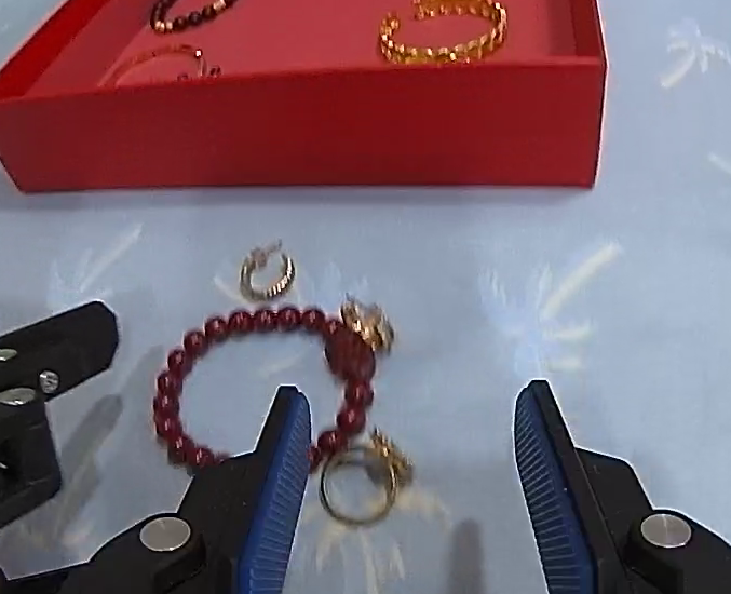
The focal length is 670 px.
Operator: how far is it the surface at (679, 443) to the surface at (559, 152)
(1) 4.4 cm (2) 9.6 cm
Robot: (2) 9.6 cm
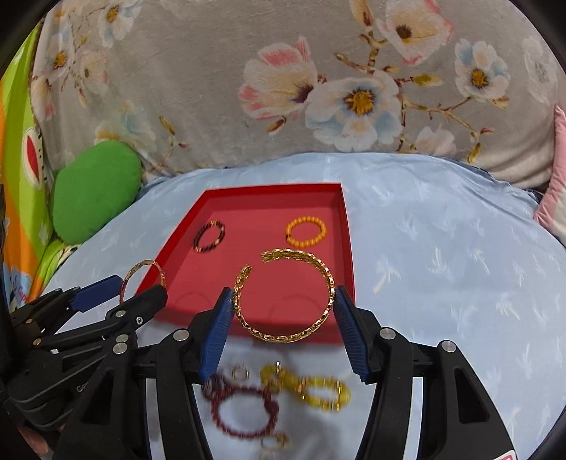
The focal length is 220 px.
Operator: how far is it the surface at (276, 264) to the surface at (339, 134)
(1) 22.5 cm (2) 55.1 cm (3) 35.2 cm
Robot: (3) 35.2 cm
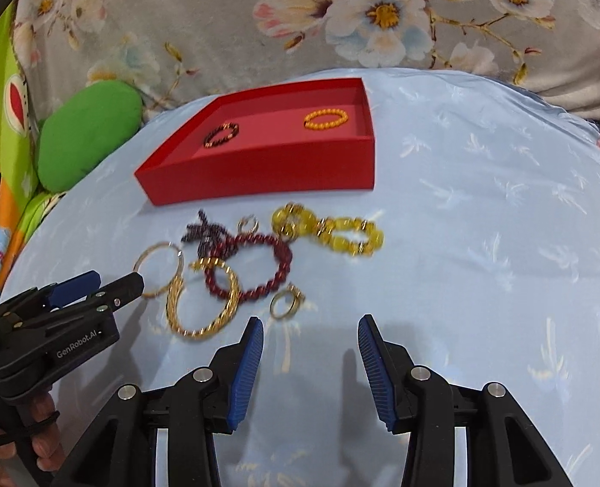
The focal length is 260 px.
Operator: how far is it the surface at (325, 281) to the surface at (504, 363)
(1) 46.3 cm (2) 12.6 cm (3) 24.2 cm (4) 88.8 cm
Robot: (2) 12.6 cm
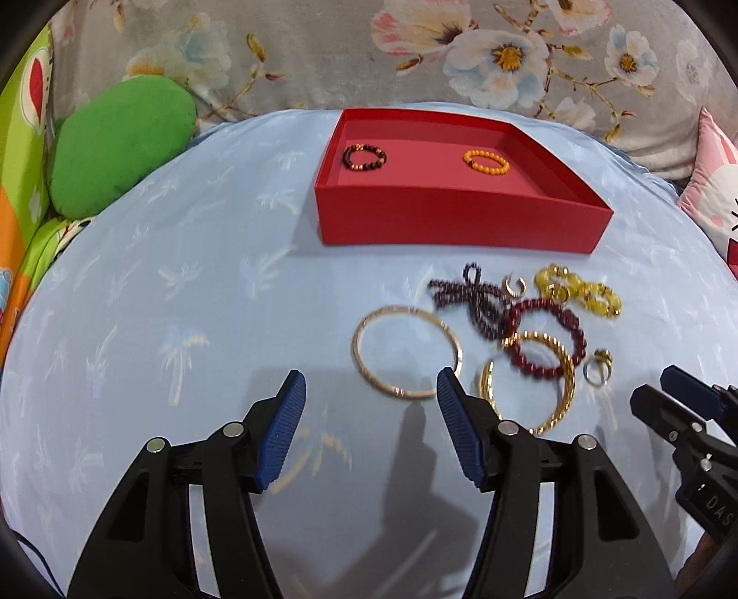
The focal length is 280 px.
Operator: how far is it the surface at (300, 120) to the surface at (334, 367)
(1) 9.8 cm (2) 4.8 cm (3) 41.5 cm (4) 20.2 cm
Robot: (3) 41.5 cm
